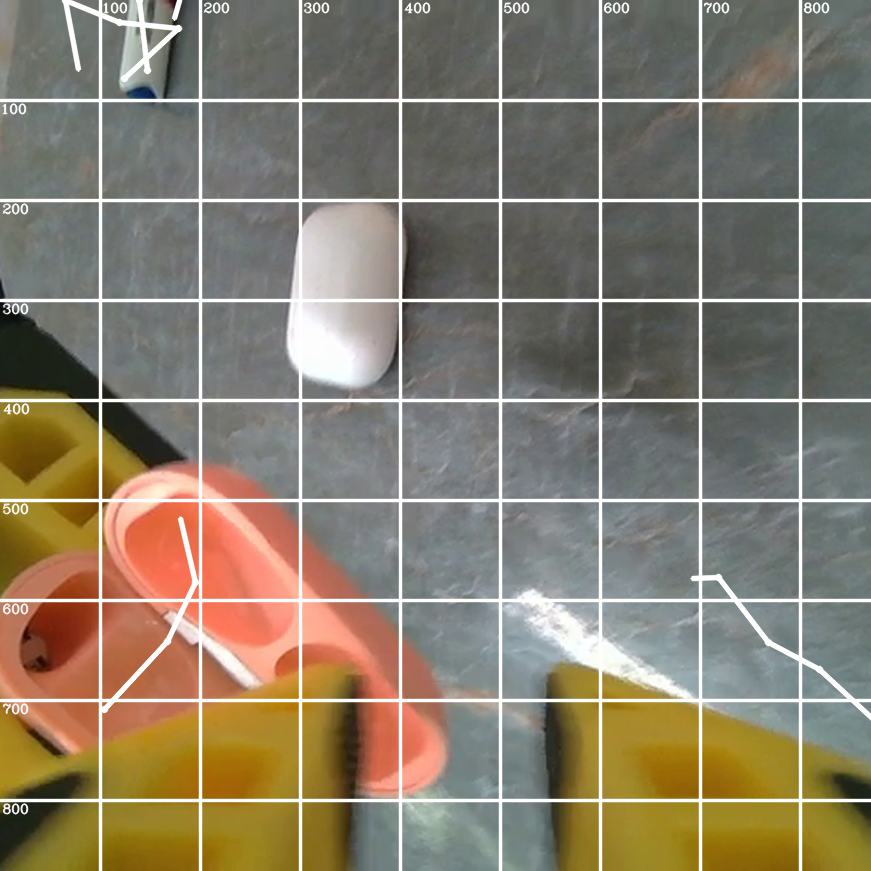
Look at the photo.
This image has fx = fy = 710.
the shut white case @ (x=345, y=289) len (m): 0.058
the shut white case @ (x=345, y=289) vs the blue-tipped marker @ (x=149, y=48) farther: blue-tipped marker
